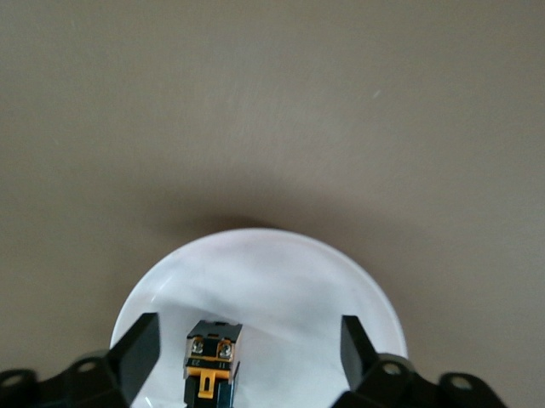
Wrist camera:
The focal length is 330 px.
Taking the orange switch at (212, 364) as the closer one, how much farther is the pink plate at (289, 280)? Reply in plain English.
1.1 in farther.

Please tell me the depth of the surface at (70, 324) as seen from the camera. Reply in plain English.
8.7 in from the camera.

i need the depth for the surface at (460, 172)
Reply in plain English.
Estimated at 8.2 in.

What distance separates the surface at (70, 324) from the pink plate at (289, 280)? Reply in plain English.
roughly 6.0 in

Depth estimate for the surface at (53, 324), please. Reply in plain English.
I'd estimate 8.7 in.

